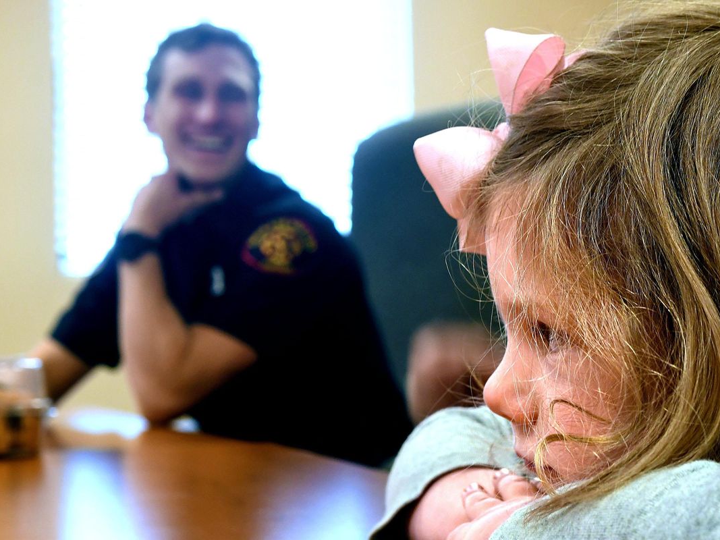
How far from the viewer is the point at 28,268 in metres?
2.43

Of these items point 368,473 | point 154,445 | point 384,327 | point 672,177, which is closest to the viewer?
point 672,177

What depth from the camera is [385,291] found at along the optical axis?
1.22m

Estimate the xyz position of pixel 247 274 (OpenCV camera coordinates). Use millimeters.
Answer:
(-189, 7, 1414)

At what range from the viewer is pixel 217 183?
1575 mm

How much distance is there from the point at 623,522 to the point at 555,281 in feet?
0.32

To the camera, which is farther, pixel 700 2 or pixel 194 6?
pixel 194 6

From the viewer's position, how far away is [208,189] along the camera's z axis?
158 cm

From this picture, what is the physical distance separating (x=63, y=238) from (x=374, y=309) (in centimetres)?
150

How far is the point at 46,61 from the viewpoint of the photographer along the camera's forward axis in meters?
2.44

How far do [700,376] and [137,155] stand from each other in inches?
92.1

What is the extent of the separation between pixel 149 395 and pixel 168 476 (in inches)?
24.7

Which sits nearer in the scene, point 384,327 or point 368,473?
point 368,473

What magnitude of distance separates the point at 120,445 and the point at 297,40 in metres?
1.83

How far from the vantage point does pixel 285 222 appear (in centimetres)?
145

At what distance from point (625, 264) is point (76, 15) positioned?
2.49 metres

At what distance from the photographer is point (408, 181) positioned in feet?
3.71

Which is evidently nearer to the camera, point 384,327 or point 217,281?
point 384,327

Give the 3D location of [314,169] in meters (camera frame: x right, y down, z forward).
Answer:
(-0.14, -0.30, 2.49)

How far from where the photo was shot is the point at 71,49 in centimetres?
247

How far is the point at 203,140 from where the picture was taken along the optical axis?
163cm

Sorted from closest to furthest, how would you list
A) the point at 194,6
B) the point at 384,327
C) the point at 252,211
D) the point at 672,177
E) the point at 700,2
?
the point at 672,177, the point at 700,2, the point at 384,327, the point at 252,211, the point at 194,6

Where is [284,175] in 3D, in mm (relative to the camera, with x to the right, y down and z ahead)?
(-222, -279, 2460)
